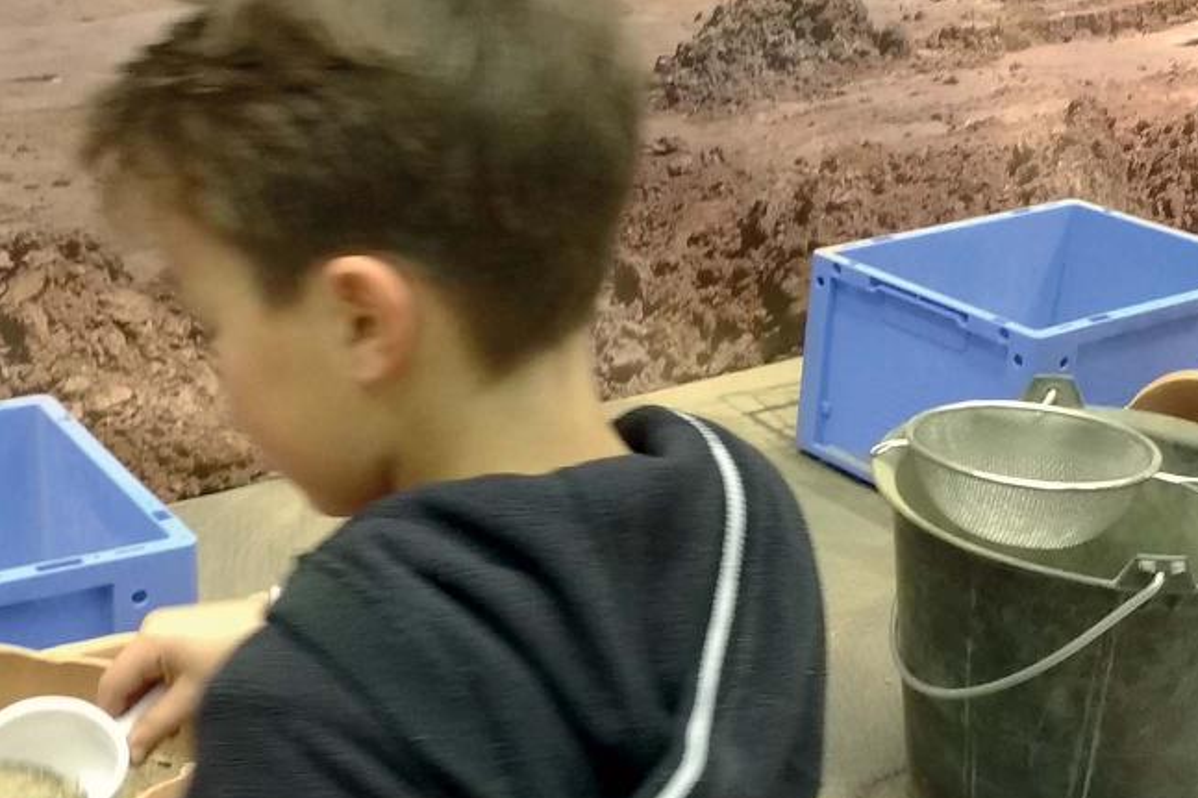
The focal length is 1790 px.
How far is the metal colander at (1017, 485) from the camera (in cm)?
134.8
